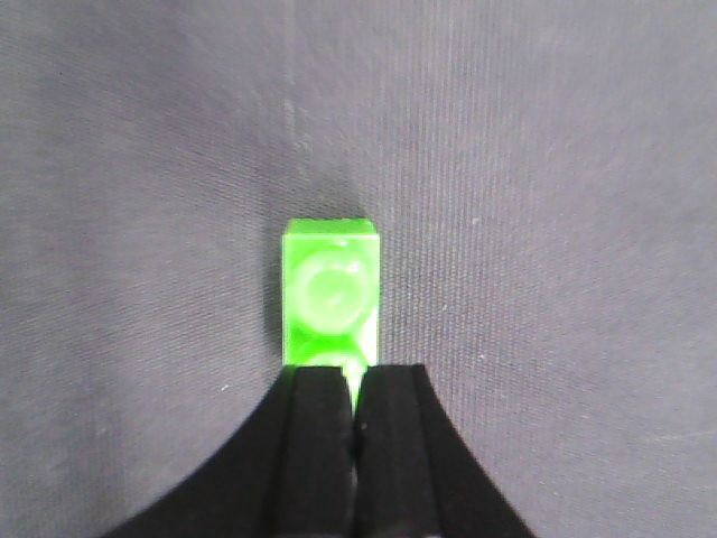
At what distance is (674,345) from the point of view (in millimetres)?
210

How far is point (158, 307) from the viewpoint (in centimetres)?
20.8

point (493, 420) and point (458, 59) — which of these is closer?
point (458, 59)

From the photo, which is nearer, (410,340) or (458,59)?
(458,59)

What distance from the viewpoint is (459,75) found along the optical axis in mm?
191

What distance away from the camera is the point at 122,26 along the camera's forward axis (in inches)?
7.38

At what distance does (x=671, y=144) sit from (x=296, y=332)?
0.482 ft

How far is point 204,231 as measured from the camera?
203 mm

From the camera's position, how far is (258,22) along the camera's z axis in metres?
0.188

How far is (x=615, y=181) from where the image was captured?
198 millimetres

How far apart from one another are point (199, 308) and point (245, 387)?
3.6 cm

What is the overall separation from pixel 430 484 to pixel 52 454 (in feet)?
0.656

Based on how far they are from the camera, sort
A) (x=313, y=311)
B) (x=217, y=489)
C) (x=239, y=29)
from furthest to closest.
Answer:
(x=239, y=29) → (x=313, y=311) → (x=217, y=489)

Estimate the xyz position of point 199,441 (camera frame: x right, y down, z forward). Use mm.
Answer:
(-57, 78, 218)

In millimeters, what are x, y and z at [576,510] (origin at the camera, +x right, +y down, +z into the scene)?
(93, 108, 224)

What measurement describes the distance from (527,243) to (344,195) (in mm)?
69

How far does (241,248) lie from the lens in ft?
0.670

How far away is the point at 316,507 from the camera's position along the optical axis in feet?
0.229

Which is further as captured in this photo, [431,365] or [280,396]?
[431,365]

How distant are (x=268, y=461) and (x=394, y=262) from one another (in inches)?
5.24

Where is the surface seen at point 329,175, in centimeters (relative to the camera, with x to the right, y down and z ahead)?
(-0.6, -2.5, 19.9)

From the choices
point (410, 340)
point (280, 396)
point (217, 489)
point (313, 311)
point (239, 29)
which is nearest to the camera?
point (217, 489)

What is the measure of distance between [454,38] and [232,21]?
0.076 metres
